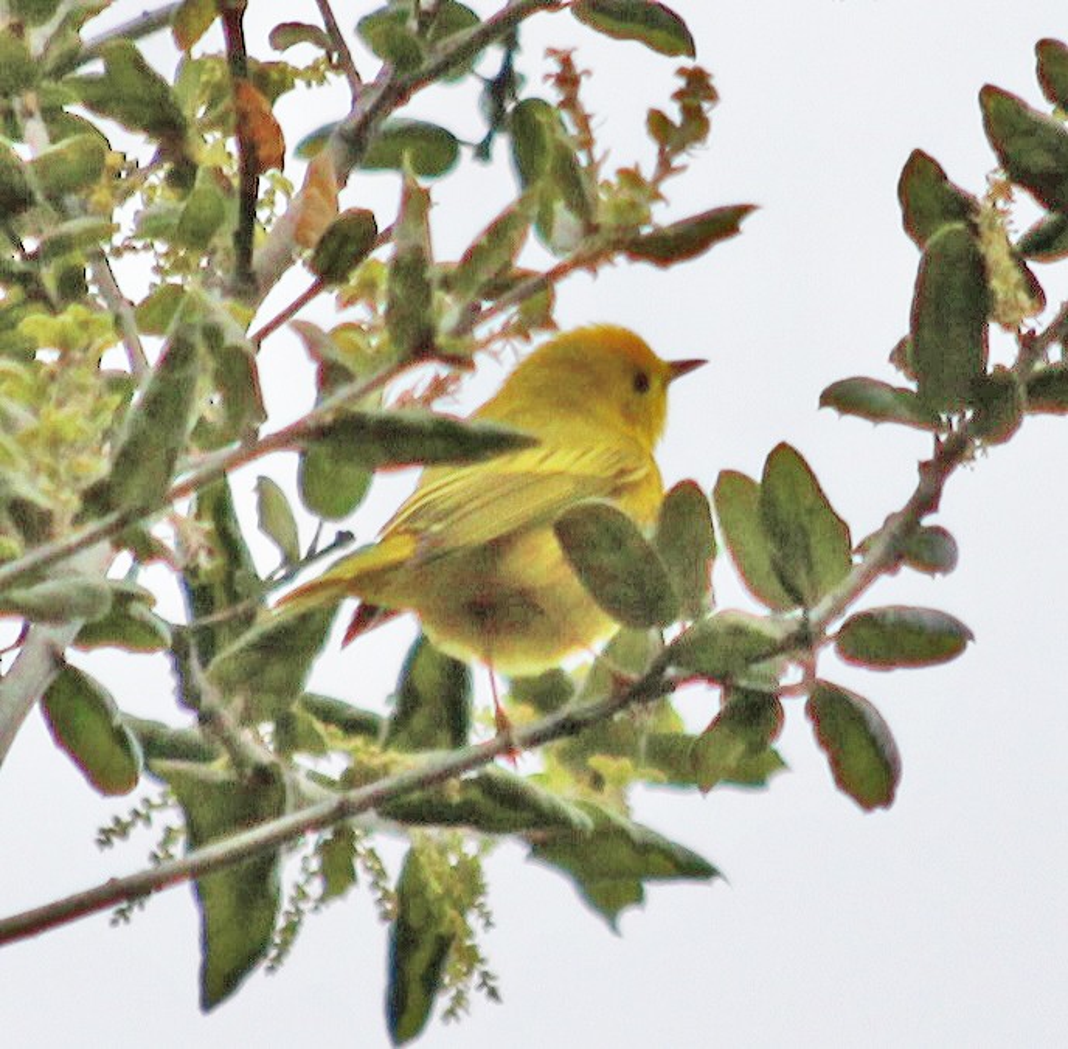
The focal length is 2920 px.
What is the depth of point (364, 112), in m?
0.546
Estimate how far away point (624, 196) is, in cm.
47.0
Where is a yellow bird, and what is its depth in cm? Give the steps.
Location: (516, 508)
Endpoints: (348, 638), (652, 353)
Span in pixels = √((652 − 348)² + (638 − 353)²) = 417 px
Physical span ≈ 10.4 cm
Distance from the camera = focal length × physical span / span in pixels = 2920 × 10.4 / 417 = 72.8 cm
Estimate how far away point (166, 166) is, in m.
0.574
